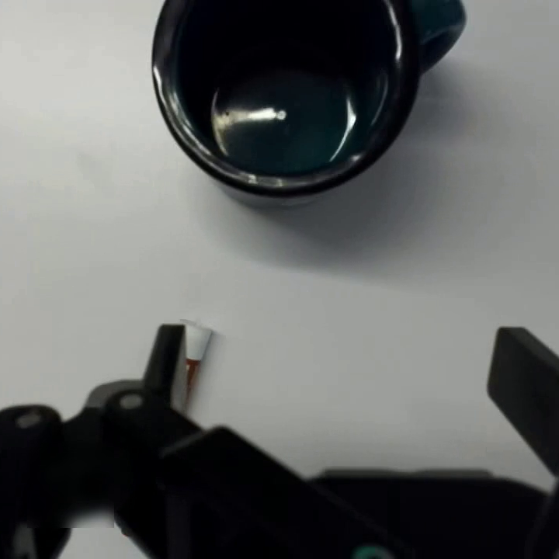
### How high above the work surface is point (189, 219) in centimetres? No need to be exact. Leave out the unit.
0

